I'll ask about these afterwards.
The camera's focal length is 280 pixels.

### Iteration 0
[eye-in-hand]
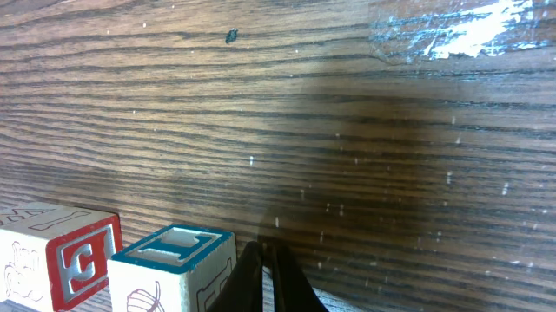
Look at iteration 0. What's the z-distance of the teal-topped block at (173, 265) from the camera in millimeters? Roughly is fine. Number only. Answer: 82

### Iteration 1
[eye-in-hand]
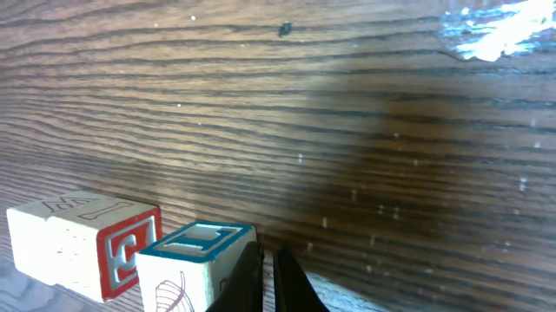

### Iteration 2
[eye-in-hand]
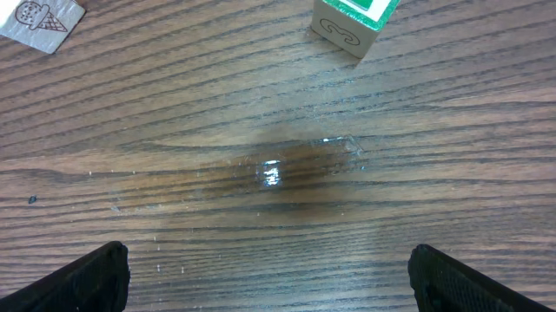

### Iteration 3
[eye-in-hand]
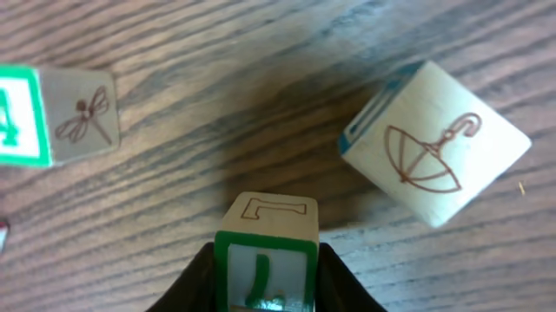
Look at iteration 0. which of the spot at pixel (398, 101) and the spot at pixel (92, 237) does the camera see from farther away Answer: spot at pixel (92, 237)
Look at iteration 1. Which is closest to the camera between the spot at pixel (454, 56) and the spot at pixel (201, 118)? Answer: spot at pixel (454, 56)
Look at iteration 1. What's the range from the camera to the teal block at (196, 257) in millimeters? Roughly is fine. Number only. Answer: 83
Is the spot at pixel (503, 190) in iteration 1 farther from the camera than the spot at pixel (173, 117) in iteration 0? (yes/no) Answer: No
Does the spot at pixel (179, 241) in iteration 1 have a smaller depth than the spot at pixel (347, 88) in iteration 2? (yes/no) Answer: Yes
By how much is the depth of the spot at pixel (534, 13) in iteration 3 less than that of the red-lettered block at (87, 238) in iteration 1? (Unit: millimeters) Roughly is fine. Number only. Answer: 21
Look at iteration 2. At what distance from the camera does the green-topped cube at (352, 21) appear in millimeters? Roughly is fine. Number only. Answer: 108
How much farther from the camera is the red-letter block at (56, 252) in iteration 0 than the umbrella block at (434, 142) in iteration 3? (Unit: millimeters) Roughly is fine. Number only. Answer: 36
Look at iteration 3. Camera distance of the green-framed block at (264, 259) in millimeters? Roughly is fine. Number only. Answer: 76
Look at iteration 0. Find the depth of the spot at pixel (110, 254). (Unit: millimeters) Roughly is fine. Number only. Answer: 120
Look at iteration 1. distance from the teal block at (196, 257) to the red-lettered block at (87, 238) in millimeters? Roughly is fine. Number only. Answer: 48
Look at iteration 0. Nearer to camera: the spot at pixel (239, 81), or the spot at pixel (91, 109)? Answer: spot at pixel (239, 81)
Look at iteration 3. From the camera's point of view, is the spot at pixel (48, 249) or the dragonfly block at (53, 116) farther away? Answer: spot at pixel (48, 249)
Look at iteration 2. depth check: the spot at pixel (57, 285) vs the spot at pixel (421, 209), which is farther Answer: spot at pixel (421, 209)
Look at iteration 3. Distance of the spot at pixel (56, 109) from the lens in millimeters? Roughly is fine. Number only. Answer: 85
